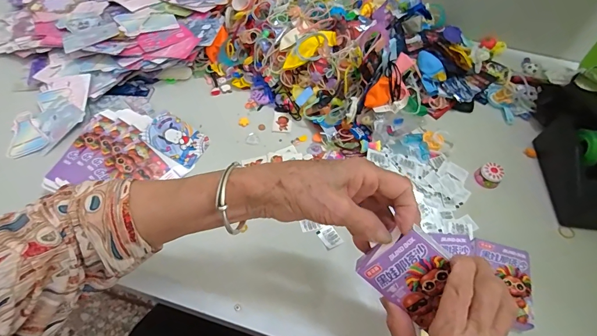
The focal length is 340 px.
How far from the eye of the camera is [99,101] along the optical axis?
0.558 meters

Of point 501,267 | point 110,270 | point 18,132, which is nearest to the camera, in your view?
point 110,270

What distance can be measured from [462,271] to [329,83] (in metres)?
0.367

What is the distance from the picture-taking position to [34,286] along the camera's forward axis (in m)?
0.252

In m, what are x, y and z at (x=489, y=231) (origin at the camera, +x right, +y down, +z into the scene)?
(0.267, 0.088, 0.475)

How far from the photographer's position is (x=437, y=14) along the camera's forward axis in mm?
643

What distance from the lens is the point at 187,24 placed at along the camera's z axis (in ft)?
2.045

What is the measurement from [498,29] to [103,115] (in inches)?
30.35

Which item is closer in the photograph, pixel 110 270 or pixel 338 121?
pixel 110 270

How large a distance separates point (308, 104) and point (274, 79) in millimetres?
76

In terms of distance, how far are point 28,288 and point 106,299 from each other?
871mm

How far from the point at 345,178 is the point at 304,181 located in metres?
0.034

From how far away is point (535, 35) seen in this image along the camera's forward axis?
0.700m

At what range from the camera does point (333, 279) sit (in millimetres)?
423

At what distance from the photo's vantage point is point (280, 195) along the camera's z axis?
0.843 ft

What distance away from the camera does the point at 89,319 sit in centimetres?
96.3

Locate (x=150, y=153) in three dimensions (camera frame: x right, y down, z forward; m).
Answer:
(-0.213, -0.020, 0.489)

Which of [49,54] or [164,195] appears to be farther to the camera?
[49,54]

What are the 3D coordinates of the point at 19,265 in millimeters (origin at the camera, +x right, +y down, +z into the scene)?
(-198, 69, 242)

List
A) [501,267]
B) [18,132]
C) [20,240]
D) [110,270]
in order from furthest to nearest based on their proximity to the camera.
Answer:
[18,132] → [501,267] → [110,270] → [20,240]

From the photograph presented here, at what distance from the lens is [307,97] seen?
21.80 inches

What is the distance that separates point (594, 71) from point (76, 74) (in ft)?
2.783

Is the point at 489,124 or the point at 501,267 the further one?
the point at 489,124
